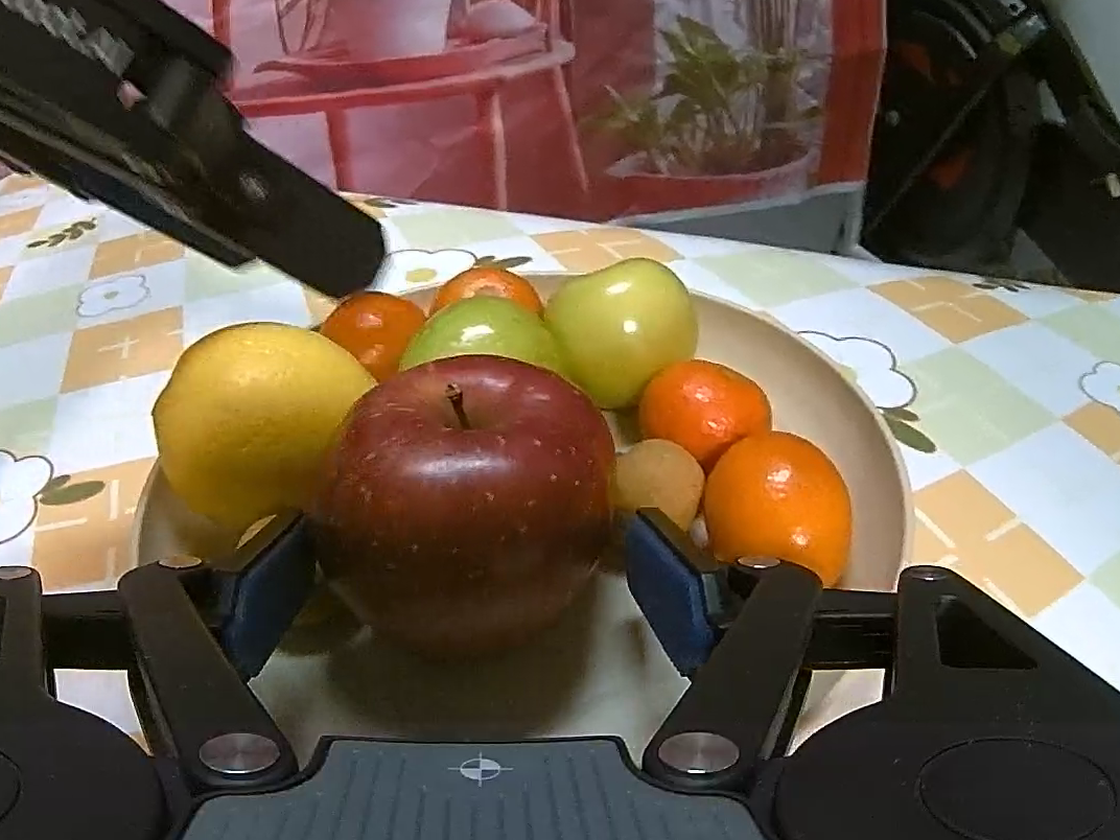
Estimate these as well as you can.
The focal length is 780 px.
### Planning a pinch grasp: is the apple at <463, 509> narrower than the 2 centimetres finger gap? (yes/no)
No

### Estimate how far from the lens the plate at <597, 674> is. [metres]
Looks like 0.162 metres.

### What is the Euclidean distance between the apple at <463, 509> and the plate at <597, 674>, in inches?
2.8 inches

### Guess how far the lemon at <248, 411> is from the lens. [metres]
About 0.182 metres.

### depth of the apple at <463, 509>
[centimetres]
That's 11.8 centimetres.

